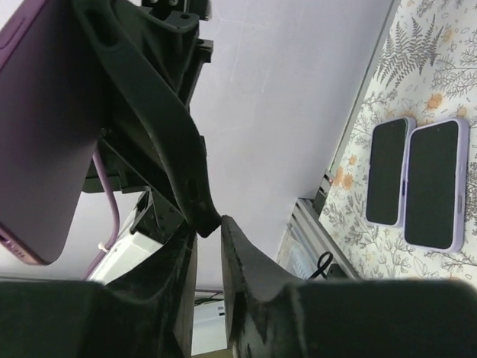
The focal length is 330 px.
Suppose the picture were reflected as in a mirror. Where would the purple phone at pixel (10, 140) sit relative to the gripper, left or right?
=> right
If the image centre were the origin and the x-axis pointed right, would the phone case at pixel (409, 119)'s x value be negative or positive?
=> positive
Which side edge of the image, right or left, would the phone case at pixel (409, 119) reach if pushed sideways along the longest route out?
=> left
